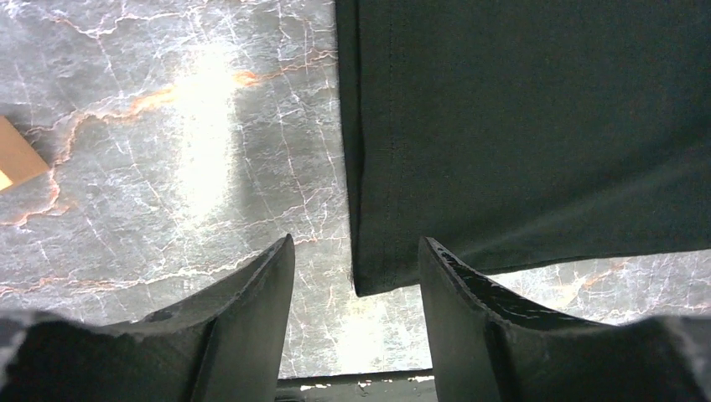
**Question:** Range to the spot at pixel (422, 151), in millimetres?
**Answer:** Roughly 182 mm from the viewpoint.

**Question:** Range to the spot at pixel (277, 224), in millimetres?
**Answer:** Roughly 181 mm from the viewpoint.

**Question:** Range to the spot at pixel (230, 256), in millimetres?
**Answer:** Roughly 181 mm from the viewpoint.

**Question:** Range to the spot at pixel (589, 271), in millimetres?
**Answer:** Roughly 239 mm from the viewpoint.

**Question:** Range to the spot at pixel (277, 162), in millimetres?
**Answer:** Roughly 172 mm from the viewpoint.

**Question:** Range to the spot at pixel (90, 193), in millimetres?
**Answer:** Roughly 158 mm from the viewpoint.

